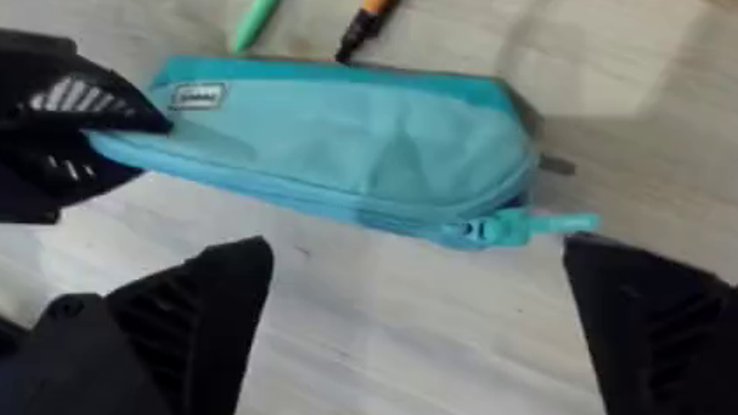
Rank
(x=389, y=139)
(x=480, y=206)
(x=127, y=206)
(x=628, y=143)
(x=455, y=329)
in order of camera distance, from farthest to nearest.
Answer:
(x=127, y=206), (x=455, y=329), (x=628, y=143), (x=389, y=139), (x=480, y=206)

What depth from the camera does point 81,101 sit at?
305 mm

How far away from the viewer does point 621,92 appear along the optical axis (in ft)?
1.047

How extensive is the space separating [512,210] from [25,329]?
440 mm

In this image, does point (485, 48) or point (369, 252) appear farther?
point (369, 252)

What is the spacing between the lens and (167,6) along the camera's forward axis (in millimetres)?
401

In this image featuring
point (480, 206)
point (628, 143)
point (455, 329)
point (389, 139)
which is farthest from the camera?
point (455, 329)

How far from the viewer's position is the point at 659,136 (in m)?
0.319

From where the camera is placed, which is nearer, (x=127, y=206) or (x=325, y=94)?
(x=325, y=94)

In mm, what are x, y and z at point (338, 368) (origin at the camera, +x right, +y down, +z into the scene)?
(-20, 110, 442)

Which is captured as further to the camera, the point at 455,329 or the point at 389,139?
the point at 455,329

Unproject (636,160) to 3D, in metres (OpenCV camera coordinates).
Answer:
(0.140, -0.024, 0.326)

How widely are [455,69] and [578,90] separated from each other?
0.066 m

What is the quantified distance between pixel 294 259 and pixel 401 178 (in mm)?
156

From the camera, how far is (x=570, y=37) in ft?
1.050

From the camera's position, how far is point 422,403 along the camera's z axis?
0.425 metres

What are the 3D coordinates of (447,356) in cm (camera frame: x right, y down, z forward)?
(5.0, 9.5, 40.7)

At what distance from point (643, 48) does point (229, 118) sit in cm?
21.1

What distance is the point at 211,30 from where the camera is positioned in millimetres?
395

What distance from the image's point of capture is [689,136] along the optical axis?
31.3cm

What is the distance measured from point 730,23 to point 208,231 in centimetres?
33.4

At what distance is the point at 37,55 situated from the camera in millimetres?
295

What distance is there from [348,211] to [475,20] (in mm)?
127
